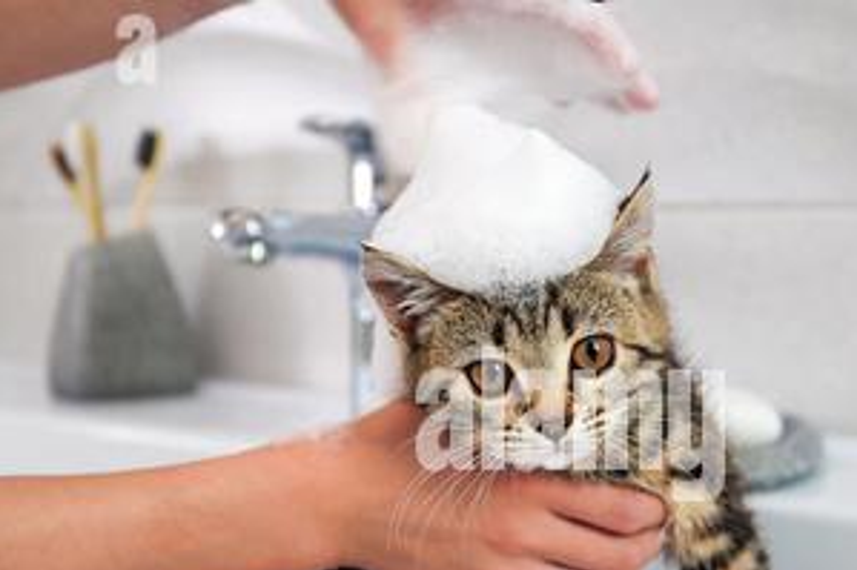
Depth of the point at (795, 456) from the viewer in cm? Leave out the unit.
99.3
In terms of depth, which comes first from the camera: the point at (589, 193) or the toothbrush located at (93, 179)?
point at (589, 193)
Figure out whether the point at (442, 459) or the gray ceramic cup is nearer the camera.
point at (442, 459)
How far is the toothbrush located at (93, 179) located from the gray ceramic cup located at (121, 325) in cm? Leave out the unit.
10.8
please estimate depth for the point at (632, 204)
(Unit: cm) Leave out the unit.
73.7
